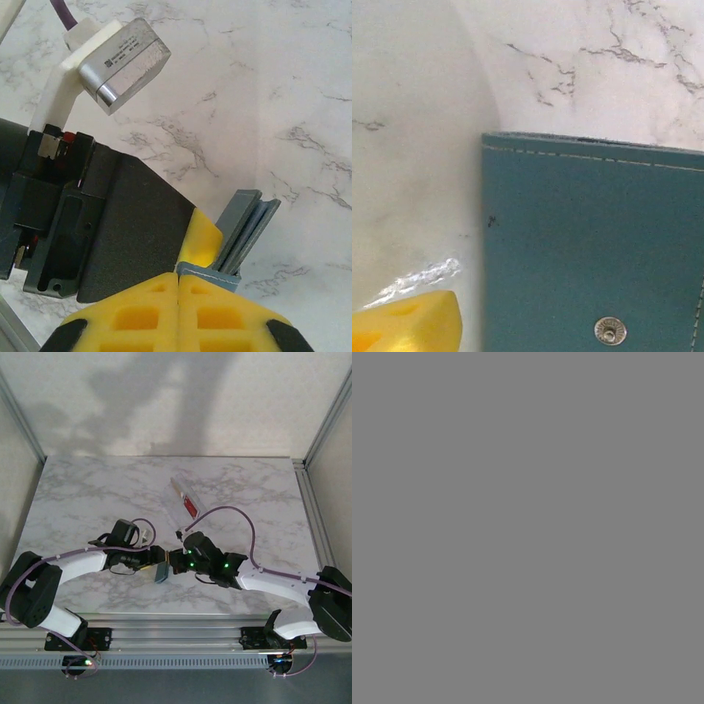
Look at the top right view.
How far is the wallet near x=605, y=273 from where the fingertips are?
11 mm.
